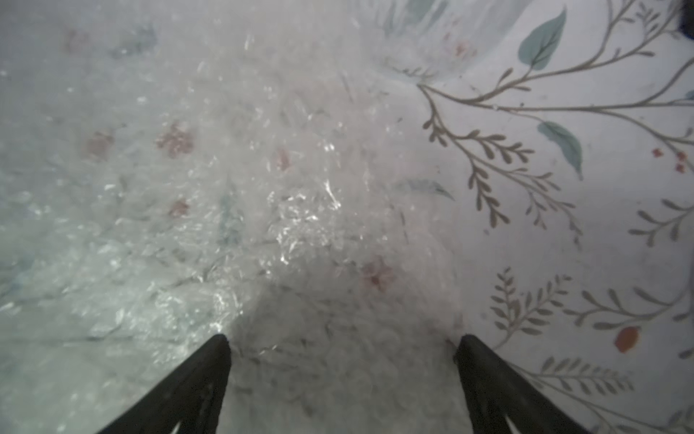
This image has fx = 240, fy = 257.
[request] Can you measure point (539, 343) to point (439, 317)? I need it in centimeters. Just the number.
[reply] 4.1
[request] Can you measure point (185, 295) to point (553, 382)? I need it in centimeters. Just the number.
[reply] 15.5
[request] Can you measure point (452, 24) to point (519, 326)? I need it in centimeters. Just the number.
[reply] 12.8
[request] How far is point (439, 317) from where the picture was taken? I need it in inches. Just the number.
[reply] 4.0
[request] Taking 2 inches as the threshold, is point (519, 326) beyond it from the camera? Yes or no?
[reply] yes
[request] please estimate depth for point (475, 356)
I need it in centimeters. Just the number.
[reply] 8.4
